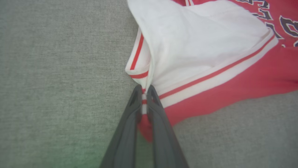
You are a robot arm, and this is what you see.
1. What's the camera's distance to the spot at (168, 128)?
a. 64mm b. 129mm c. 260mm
a.
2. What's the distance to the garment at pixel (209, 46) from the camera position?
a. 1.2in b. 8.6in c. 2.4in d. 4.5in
d.
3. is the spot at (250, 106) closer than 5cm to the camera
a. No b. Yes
a.
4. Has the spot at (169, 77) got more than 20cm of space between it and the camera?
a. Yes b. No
b.
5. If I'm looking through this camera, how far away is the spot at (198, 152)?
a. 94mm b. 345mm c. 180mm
a.
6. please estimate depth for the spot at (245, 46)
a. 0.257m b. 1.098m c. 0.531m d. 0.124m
d.
